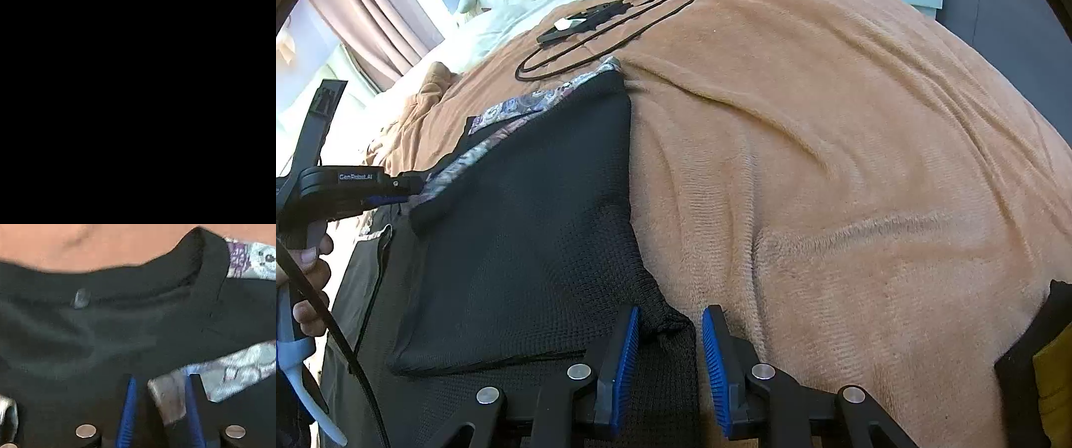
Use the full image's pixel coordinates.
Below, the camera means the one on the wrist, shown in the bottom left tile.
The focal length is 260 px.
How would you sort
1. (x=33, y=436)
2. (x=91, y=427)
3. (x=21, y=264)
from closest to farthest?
(x=91, y=427) < (x=33, y=436) < (x=21, y=264)

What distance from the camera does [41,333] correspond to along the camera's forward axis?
161 millimetres

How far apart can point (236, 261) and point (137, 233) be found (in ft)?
0.240

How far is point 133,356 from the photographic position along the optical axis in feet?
0.513

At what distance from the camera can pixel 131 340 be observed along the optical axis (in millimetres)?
160

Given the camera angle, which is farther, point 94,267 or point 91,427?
point 94,267

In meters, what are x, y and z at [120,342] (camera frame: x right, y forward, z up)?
(-0.011, 0.161, -0.004)

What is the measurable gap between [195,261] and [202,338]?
0.055 meters

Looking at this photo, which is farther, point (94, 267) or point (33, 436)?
point (94, 267)

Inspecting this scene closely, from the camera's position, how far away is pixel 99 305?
16.9 cm

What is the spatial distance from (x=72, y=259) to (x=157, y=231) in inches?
2.50

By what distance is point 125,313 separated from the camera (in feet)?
0.543

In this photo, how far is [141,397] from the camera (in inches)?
5.90

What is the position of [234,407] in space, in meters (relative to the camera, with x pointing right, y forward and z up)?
(0.056, 0.144, -0.043)

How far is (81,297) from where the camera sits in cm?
16.9

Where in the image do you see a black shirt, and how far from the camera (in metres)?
[72, 343], 0.162 metres

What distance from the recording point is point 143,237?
175mm

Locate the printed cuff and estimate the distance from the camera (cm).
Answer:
(169, 397), 14.3 cm

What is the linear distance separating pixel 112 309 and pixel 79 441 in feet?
0.343
